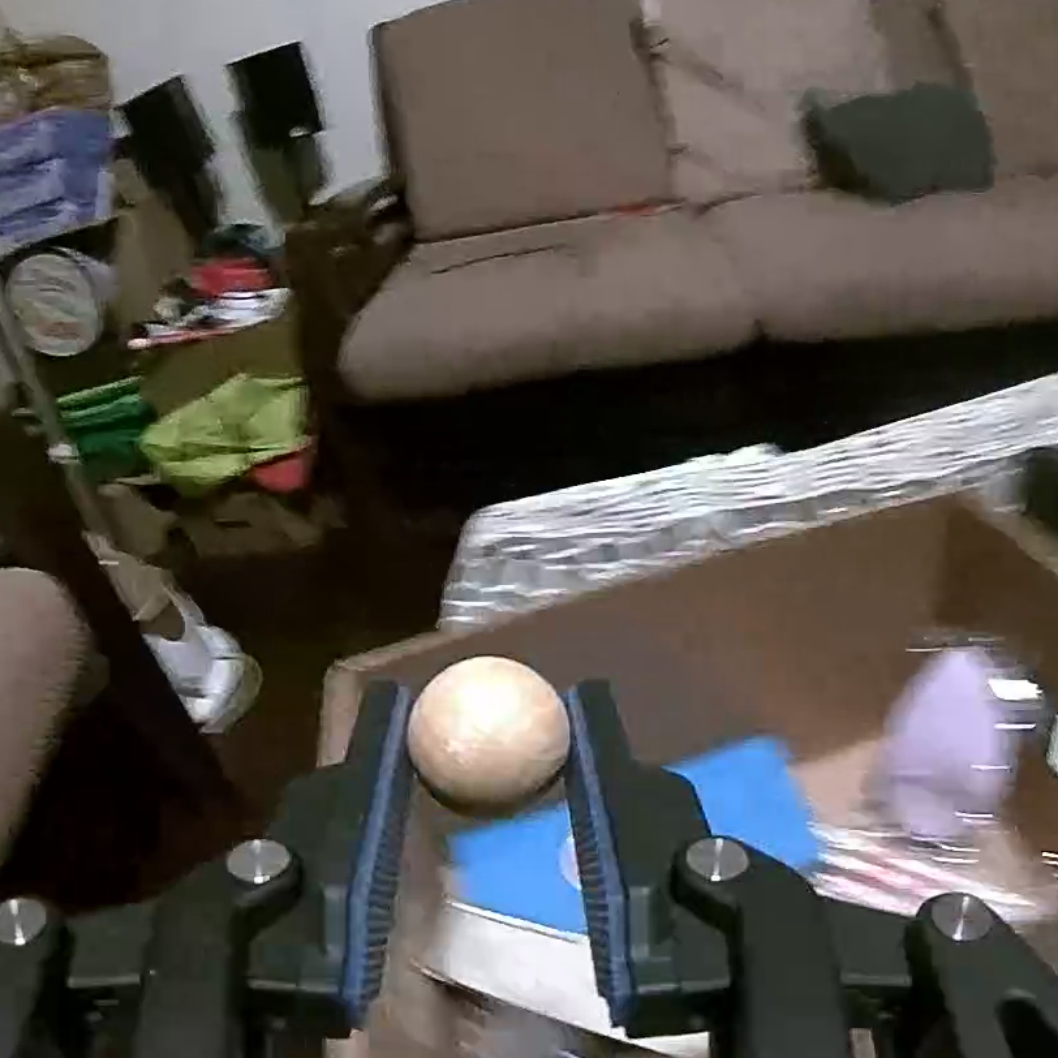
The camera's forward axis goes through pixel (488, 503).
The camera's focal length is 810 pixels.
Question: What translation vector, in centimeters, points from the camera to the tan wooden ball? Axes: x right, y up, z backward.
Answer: 0.0, -3.1, -10.7

